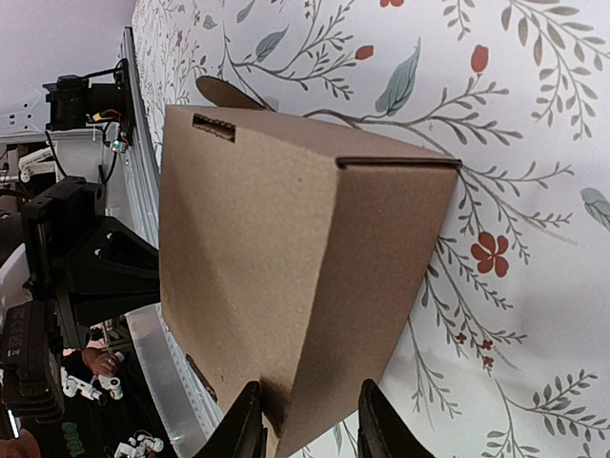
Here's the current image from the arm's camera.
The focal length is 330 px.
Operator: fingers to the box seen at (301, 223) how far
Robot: 6.0 centimetres
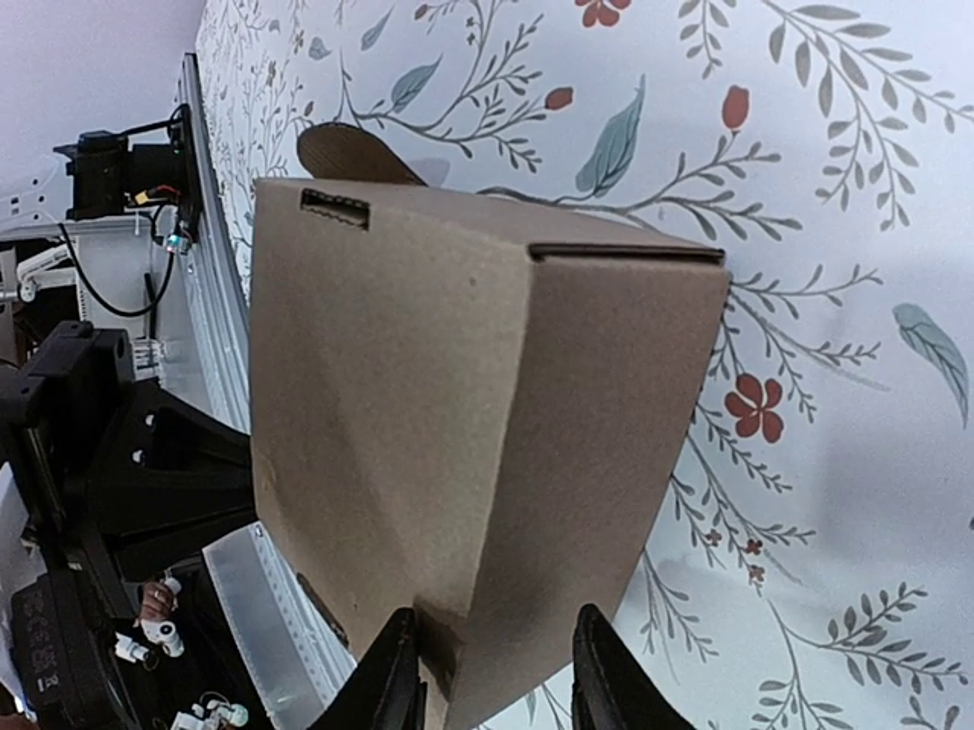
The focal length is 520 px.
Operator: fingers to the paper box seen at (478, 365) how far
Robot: 5.8 centimetres
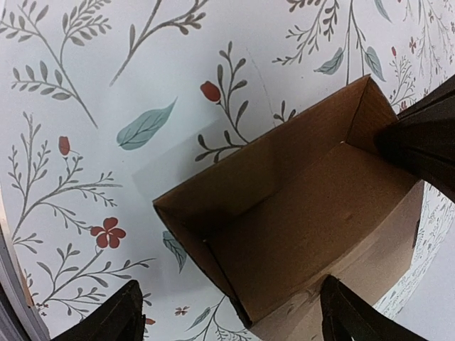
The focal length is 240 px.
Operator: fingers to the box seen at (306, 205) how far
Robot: 5.4 centimetres
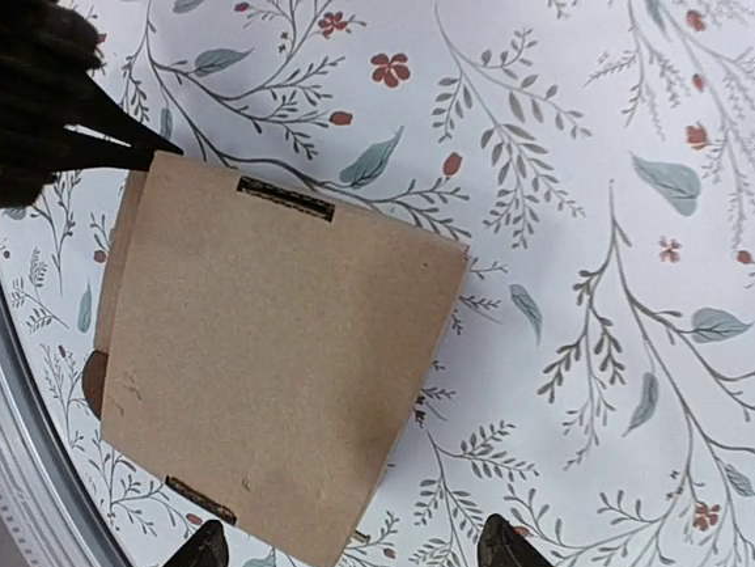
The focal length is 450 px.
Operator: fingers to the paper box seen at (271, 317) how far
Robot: 6.4 centimetres
